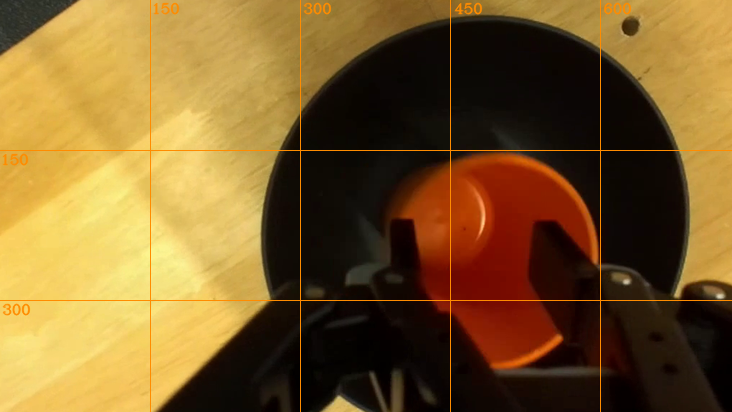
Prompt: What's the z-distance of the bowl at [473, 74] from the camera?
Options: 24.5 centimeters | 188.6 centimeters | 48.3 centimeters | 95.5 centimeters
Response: 24.5 centimeters

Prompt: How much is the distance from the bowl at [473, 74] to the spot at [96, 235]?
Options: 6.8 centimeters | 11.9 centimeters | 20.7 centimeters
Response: 20.7 centimeters

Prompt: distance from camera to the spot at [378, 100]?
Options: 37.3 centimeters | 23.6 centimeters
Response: 23.6 centimeters

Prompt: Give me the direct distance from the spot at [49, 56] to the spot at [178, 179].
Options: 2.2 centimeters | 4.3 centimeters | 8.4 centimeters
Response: 8.4 centimeters

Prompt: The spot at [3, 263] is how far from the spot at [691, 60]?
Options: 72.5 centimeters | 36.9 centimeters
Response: 36.9 centimeters

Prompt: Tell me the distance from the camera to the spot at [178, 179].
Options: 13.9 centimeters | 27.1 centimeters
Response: 27.1 centimeters

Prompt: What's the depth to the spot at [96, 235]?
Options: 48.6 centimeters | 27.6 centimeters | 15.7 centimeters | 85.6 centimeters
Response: 27.6 centimeters

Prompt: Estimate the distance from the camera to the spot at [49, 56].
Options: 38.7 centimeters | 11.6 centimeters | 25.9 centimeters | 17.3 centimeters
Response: 25.9 centimeters

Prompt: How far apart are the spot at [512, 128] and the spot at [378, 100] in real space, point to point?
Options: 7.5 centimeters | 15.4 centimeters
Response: 7.5 centimeters

